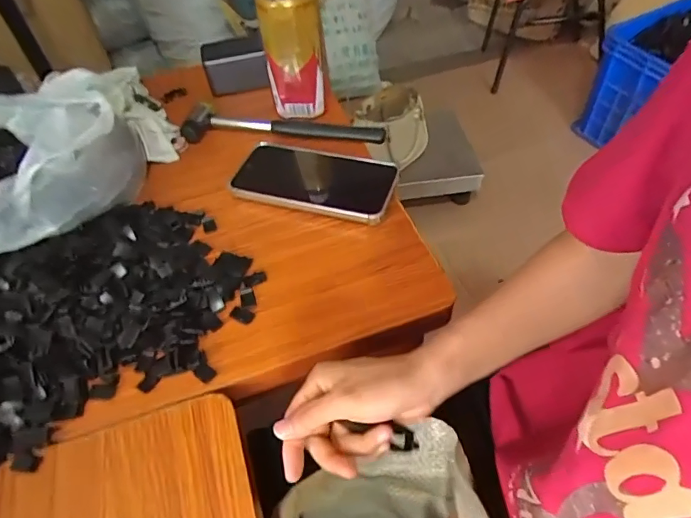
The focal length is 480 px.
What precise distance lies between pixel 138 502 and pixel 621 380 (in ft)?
0.985

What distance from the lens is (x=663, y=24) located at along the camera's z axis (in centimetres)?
121.9

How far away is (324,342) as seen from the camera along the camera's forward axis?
39.1 centimetres

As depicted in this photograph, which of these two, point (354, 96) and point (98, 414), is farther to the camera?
point (354, 96)

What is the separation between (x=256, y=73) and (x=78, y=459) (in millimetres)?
468

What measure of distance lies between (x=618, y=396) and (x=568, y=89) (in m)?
1.580

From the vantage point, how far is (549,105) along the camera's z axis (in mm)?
1499

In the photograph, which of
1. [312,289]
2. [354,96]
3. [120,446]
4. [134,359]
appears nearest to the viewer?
[120,446]

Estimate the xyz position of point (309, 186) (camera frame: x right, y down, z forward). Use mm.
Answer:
(-51, -101, 664)

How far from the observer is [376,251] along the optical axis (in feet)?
1.468

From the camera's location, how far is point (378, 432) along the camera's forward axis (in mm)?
335

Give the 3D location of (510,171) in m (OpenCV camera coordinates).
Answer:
(0.497, -0.263, 1.438)

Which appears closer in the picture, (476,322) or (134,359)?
(476,322)

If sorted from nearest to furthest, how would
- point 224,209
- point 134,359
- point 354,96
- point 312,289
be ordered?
point 134,359, point 312,289, point 224,209, point 354,96

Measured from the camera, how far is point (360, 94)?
1.540 m

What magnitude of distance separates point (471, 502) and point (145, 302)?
0.306 meters

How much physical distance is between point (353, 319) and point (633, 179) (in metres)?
0.227

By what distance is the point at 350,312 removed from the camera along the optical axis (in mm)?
409

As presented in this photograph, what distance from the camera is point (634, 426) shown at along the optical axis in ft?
0.595

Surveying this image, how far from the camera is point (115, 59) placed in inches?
66.04

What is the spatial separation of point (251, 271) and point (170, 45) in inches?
52.33

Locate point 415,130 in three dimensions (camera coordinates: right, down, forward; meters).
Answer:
(0.157, -0.291, 1.077)

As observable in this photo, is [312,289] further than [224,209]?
No
